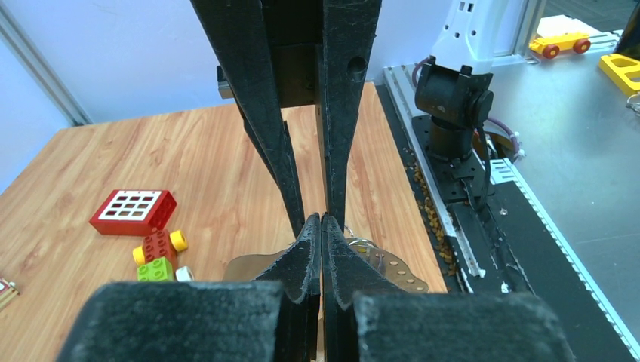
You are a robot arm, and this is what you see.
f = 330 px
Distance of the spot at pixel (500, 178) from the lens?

about 45.7 cm

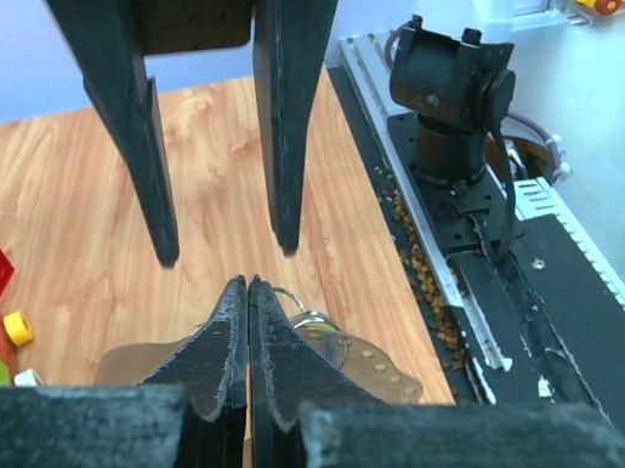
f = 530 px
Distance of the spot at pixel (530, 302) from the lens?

about 41.2 cm

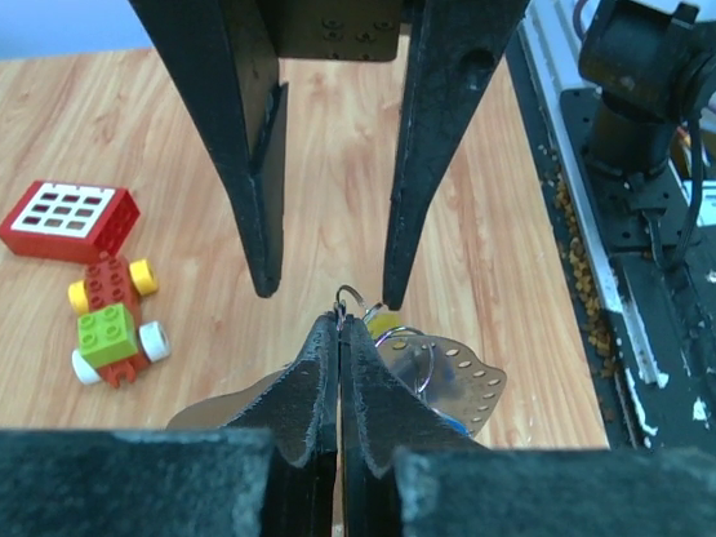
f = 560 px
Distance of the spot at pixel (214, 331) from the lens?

about 41.7 cm

